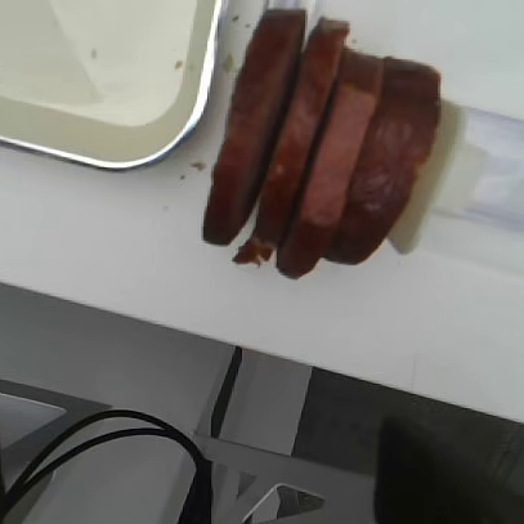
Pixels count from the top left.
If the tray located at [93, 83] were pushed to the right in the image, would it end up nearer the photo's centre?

yes

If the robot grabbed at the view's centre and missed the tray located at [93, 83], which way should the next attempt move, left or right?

left

